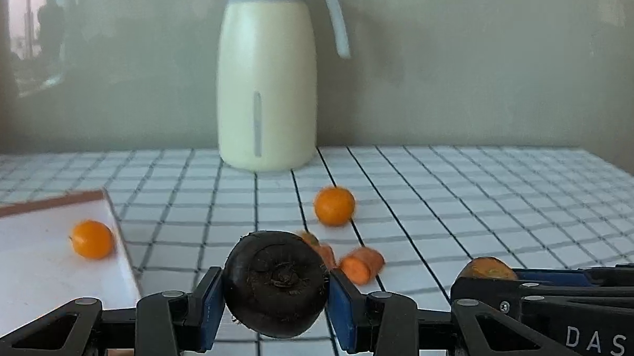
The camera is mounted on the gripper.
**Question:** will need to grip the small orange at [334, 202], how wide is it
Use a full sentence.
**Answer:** The real-world width of the small orange at [334, 202] is close to 0.038 m.

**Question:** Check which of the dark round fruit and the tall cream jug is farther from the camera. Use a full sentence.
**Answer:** Between the tall cream jug and the dark round fruit, the one that lies farther from the camera is the tall cream jug.

